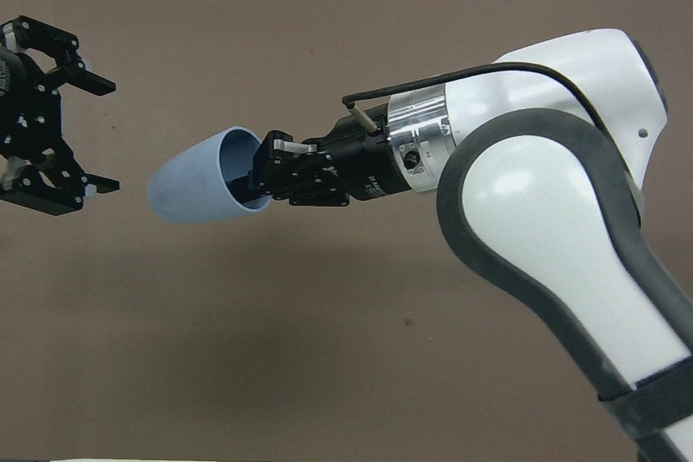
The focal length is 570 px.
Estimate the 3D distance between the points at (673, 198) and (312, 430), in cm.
63.0
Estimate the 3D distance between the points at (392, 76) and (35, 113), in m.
0.566
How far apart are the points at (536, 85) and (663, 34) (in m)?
0.656
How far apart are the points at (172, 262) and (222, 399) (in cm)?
21.0
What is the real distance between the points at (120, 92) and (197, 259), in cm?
28.1
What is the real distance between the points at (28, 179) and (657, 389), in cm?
40.5
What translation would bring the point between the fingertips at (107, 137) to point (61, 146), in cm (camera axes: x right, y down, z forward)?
-1.0, 1.5, -7.4
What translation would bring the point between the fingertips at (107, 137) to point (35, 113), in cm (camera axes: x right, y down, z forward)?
-2.6, -1.0, -8.3
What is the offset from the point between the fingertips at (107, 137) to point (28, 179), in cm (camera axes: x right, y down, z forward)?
-2.1, 4.1, -10.3
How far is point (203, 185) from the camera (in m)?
0.490
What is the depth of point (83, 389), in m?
0.822
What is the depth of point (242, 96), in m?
0.870
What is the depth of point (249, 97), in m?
0.869
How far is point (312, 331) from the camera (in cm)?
83.9
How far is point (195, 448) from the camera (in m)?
0.817
